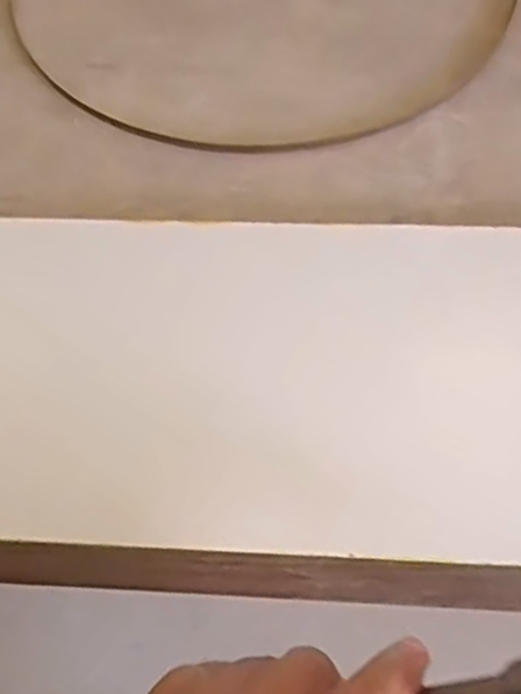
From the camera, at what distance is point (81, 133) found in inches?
22.19

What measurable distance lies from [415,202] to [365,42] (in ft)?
0.539

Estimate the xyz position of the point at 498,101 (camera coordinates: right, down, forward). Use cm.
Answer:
(17.6, -18.2, 55.8)

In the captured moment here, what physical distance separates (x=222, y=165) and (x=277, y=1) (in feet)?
0.560

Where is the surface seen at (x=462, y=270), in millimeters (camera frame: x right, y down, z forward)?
(130, -50, 490)

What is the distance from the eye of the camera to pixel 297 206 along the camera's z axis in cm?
52.1

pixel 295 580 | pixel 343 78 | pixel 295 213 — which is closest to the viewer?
pixel 295 580

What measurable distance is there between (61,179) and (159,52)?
13.3 cm

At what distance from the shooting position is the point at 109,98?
0.572 m

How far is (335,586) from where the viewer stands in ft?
1.283

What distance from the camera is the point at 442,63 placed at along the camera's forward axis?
57.7 centimetres

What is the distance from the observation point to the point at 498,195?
51.9 centimetres

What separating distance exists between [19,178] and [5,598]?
41.63 inches

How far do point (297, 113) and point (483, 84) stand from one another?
5.58 inches

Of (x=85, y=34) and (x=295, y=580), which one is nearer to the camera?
(x=295, y=580)

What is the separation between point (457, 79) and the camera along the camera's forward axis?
1.862ft

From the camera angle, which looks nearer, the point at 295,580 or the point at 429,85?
the point at 295,580

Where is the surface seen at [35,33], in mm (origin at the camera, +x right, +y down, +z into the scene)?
(-178, -249, 600)

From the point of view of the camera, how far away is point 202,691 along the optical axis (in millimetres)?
291

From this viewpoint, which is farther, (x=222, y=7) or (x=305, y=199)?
(x=222, y=7)

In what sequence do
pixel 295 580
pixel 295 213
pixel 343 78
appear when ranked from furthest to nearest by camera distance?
pixel 343 78
pixel 295 213
pixel 295 580

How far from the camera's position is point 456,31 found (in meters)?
0.592

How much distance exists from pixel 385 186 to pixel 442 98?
0.098 m
